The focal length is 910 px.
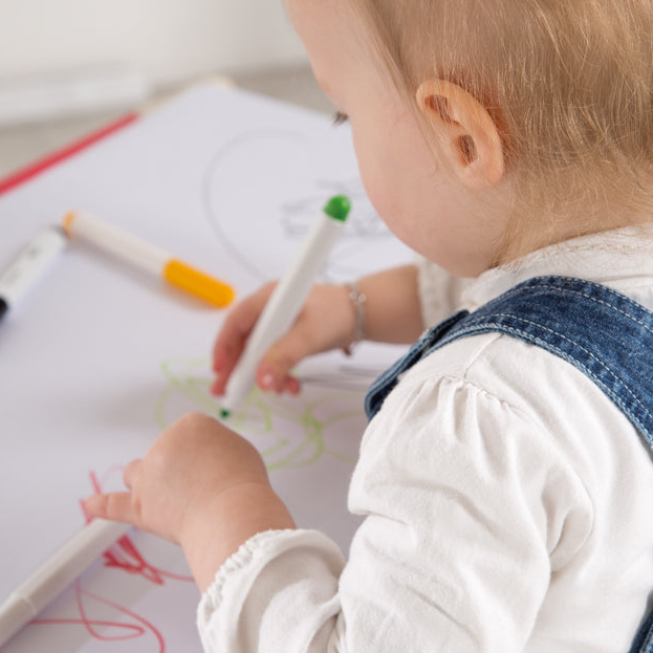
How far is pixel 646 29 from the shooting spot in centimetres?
35

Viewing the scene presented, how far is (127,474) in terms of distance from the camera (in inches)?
19.5

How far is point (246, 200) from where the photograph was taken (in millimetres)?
754

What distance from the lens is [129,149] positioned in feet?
2.64

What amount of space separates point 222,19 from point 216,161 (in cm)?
105

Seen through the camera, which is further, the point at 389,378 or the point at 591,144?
the point at 389,378

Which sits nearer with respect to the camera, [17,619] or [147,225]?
[17,619]

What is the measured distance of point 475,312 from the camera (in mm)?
424

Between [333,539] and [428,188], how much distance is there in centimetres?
20

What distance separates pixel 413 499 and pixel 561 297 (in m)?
0.11

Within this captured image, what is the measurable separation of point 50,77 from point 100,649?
1416 millimetres

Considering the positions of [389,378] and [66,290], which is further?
[66,290]

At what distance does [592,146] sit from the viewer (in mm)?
373

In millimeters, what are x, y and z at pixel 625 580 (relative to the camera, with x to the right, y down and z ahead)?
(124, 106, 378)

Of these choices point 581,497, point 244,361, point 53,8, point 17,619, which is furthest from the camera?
point 53,8

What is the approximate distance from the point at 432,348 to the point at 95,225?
360mm

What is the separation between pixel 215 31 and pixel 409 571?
1571mm

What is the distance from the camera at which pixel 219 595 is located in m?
0.41

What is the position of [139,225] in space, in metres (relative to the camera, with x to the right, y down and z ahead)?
(-0.15, -0.08, 0.72)

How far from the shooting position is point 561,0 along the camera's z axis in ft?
1.12

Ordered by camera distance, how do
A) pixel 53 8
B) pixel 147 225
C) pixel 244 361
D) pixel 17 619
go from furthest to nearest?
pixel 53 8 > pixel 147 225 > pixel 244 361 > pixel 17 619

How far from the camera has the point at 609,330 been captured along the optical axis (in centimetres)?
38

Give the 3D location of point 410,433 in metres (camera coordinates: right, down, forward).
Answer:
(0.03, 0.04, 0.37)
